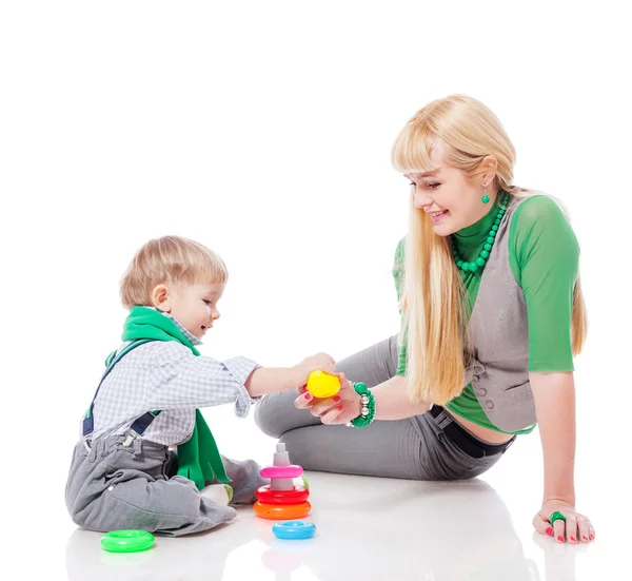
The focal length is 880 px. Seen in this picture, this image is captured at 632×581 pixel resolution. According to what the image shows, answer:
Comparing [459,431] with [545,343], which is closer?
[545,343]

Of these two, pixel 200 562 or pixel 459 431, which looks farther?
pixel 459 431

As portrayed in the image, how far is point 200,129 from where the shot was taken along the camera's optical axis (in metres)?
4.32

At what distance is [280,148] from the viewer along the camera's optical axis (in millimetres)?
4379

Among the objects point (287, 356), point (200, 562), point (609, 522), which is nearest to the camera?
point (200, 562)

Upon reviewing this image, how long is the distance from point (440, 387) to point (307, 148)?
7.33 feet

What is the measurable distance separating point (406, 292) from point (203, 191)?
1.98 m

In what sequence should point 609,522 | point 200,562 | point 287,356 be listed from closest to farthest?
point 200,562
point 609,522
point 287,356

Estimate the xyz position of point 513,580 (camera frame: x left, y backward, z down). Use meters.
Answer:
(-0.40, -1.78, 0.59)

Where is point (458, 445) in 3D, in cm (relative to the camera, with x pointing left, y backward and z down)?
(-42, -261, 46)

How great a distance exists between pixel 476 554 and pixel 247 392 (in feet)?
2.08

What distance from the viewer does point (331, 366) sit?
2.14 m

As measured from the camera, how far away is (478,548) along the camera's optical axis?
2.00 m

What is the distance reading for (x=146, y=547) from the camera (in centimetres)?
198

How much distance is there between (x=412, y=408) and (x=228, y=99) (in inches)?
90.9

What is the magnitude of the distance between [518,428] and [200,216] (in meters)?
2.24

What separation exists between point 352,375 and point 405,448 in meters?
0.35

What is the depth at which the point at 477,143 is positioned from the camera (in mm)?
2225

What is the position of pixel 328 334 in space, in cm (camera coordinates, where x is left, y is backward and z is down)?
(-6, -416, 21)

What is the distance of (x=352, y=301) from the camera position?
13.8 feet

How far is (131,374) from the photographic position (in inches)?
85.4

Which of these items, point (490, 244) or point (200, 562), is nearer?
point (200, 562)

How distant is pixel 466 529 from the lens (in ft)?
7.08
